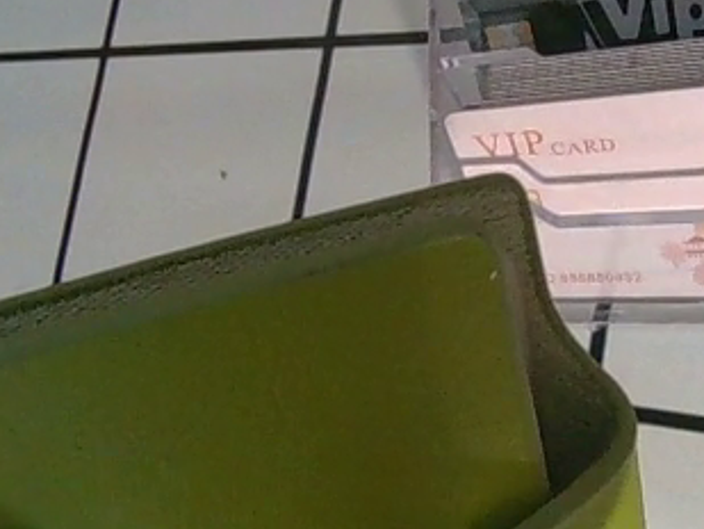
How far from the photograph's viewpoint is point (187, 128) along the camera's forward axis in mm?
312

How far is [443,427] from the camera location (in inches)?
3.36

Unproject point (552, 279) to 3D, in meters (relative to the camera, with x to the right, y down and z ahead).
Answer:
(0.049, 0.004, 0.217)

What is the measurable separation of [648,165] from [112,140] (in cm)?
20.8

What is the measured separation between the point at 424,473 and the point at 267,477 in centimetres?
1.5

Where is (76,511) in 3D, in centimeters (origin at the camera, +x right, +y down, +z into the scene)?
(-2.6, 2.3, 8.6)

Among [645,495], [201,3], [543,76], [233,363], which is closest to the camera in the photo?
[233,363]

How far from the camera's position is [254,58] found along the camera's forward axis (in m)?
0.30

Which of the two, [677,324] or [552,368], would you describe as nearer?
[552,368]

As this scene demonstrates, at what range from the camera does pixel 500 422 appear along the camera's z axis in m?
0.09

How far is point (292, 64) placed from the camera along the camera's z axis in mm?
293

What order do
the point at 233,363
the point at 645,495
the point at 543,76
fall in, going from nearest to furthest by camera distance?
the point at 233,363 < the point at 543,76 < the point at 645,495

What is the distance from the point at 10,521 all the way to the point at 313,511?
0.03 m

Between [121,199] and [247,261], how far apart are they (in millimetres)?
246

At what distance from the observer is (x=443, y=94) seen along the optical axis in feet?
0.66

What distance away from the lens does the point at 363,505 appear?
8.7cm

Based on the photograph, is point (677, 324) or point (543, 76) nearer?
point (543, 76)

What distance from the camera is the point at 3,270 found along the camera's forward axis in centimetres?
34.7

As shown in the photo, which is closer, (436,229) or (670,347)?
(436,229)

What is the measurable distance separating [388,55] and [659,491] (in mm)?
148

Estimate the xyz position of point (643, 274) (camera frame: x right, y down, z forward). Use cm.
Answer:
(6.8, 0.2, 20.4)

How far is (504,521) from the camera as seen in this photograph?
0.09 meters

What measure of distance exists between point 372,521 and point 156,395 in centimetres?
2.4
